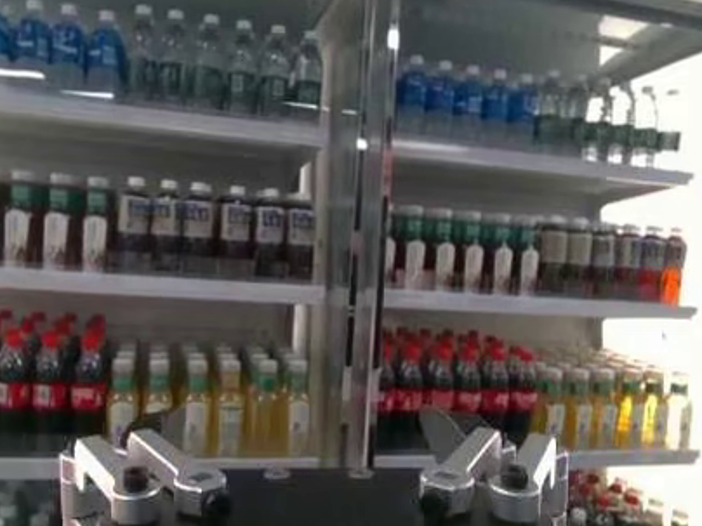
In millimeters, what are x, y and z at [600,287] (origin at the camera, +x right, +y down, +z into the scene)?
(602, 61, 1494)

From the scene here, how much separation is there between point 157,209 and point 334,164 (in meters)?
0.386

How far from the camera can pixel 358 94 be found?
114.3cm

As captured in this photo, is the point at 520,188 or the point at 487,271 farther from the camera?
the point at 520,188

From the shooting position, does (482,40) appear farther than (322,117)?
Yes

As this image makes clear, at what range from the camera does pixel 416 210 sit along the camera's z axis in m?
1.331

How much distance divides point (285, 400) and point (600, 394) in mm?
757

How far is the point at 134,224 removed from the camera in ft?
3.613

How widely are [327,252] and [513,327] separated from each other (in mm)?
765

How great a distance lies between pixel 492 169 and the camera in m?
1.429

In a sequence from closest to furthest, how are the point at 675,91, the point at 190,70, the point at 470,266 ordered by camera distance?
the point at 190,70 < the point at 470,266 < the point at 675,91

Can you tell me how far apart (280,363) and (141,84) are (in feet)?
2.156

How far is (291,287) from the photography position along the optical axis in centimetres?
116.5

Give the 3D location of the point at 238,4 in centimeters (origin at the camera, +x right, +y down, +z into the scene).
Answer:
(-27.4, -62.7, 137.9)

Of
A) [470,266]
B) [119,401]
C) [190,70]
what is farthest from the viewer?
[470,266]

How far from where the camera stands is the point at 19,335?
1020mm

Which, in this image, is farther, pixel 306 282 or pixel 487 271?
pixel 487 271

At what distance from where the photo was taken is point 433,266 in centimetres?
133.3

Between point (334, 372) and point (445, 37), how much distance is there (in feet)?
3.266

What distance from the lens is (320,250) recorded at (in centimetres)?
123.3

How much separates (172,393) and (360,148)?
1.990ft

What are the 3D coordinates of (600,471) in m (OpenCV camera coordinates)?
(0.647, 0.548, 1.587)

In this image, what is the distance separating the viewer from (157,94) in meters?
1.166
